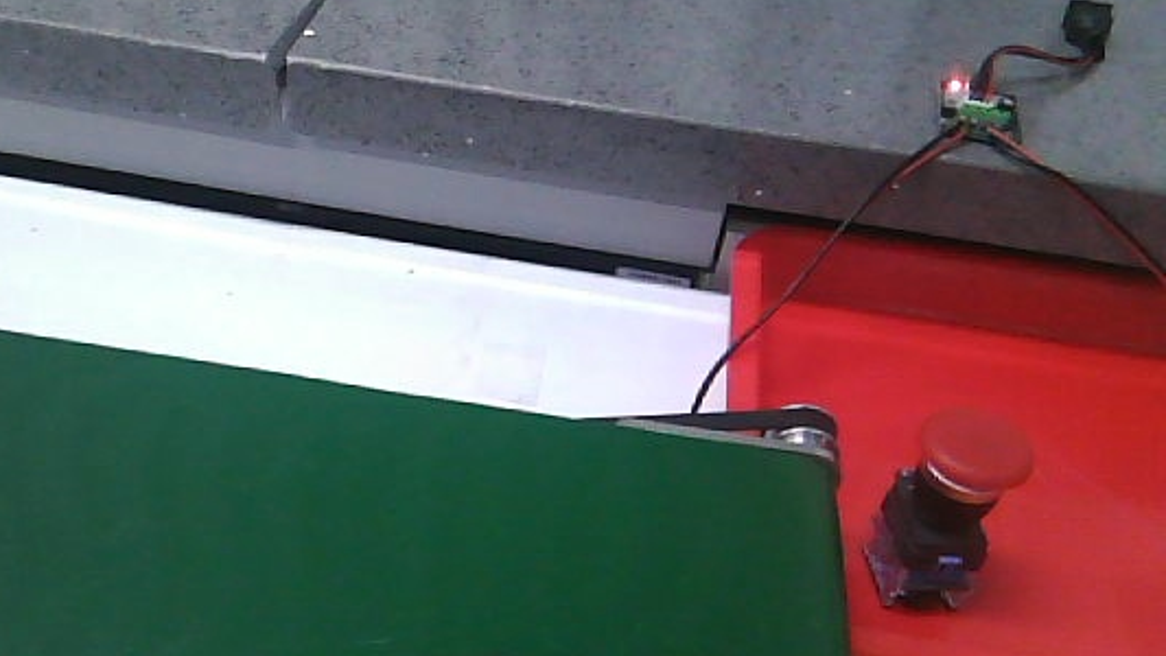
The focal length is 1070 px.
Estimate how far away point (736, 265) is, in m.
0.523
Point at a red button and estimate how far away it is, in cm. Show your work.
Position in the image: (978, 451)
Edge pixels: (924, 453), (1031, 453)
Size in pixels = 1031 - 924 = 107 px
Actual size ~ 3.5 cm
Distance from the camera = focal length * actual size / size in pixels = 1070 * 3.5 / 107 = 35.0 cm
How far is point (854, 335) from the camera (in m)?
0.532
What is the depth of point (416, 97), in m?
0.504
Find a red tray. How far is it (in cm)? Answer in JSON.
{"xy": [900, 331], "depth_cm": 53.5}
